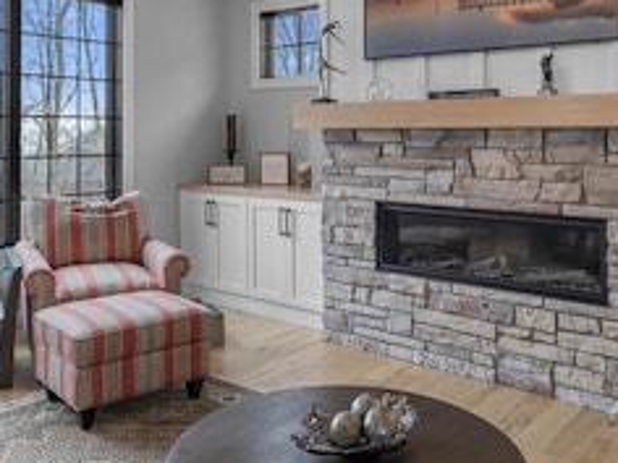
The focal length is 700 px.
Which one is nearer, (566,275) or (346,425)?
(346,425)

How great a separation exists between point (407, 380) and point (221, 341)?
1.16m

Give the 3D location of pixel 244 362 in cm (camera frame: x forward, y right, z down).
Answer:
(408, -36, 71)

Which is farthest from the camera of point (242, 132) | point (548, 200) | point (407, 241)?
point (242, 132)

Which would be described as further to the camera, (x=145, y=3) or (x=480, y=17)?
(x=145, y=3)

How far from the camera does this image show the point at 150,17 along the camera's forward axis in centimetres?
512

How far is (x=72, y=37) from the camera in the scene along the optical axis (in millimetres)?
4778

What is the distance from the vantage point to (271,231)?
16.1 ft

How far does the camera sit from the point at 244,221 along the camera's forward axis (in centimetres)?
504

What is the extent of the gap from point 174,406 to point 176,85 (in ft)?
9.19

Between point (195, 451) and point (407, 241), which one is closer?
point (195, 451)

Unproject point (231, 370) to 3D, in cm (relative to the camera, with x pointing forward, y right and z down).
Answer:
(395, -42, 73)

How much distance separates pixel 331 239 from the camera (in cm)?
442

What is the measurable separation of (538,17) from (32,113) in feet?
10.7

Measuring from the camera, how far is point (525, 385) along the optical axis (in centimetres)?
369

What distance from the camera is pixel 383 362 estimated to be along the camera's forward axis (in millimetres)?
4117

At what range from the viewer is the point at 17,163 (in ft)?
14.9

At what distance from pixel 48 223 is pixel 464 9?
8.58 ft

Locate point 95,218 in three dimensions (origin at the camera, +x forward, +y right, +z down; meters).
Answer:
(4.06, -1.24, -0.10)

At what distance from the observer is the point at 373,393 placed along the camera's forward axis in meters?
2.39

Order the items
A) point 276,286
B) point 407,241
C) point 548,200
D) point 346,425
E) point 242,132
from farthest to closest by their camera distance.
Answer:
point 242,132 → point 276,286 → point 407,241 → point 548,200 → point 346,425

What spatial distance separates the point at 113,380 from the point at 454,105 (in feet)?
6.95

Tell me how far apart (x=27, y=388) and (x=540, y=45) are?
3.16 metres
